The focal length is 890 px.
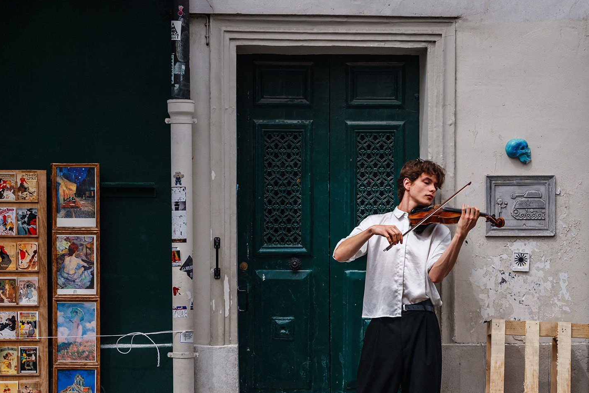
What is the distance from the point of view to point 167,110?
562 cm

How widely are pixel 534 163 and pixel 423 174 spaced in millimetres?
868

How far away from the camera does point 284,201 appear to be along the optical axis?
5.88 metres

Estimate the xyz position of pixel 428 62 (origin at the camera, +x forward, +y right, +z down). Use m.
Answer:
(5.75, 0.86, -0.85)

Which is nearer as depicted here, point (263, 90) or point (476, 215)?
point (476, 215)

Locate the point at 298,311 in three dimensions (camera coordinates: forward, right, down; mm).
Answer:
(5842, 28, 763)

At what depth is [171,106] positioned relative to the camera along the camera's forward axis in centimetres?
543

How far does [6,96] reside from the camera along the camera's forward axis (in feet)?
18.5

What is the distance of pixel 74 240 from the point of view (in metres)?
5.55

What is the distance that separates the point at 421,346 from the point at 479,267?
0.76 metres

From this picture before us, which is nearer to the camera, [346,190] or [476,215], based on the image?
[476,215]

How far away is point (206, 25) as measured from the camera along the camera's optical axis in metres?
5.69

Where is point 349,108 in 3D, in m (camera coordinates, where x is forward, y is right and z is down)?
(5.94, 0.36, -0.58)

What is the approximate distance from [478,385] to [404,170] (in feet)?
4.79

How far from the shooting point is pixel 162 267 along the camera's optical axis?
559cm

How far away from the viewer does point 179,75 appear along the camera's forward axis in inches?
215

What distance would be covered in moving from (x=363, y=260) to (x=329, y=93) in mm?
1121

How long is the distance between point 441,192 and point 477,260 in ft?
1.62

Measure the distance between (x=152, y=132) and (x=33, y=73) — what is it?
82cm

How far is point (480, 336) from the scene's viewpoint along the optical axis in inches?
220
